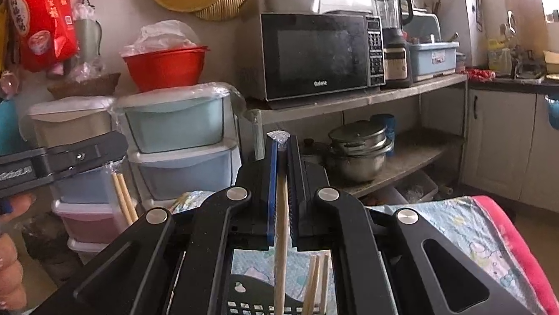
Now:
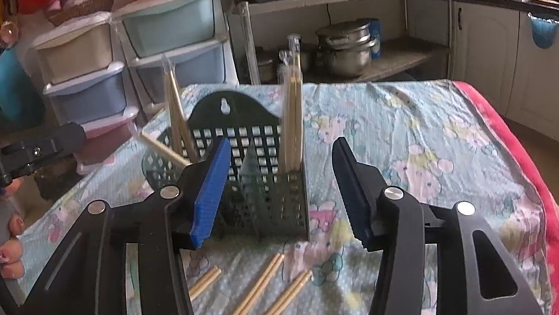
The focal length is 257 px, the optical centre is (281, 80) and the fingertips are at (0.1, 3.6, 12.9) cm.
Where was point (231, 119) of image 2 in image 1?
[246, 297]
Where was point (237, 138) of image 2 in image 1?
[251, 311]
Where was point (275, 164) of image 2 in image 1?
out of view
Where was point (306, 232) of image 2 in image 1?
out of view
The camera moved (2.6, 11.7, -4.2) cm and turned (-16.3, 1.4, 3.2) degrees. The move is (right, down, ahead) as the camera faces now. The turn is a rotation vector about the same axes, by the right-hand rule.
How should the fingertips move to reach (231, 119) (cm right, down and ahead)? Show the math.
In image 1: (246, 297)
Lens distortion: too large to triangulate
Estimated depth ≈ 28.8 cm
Right of the camera = (x − centre x) × depth / focal length = (231 − 281) × 28.8 / 257 = -5.6 cm
Down from the camera = (y − centre y) × depth / focal length = (119 − 80) × 28.8 / 257 = 4.4 cm
From the fingertips = (right, down, depth) − fingertips = (-5.6, 4.4, 28.8) − (0.1, 3.6, 12.9) = (-5.7, 0.8, 15.9) cm
Between the fingers? no
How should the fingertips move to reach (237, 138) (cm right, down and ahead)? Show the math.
In image 1: (251, 311)
Lens distortion: too large to triangulate
Estimated depth ≈ 29.4 cm
Right of the camera ≈ -5.2 cm
Down from the camera ≈ 6.8 cm
From the fingertips = (right, down, depth) − fingertips = (-5.2, 6.8, 29.4) − (0.1, 3.6, 12.9) = (-5.3, 3.2, 16.5) cm
Between the fingers? no
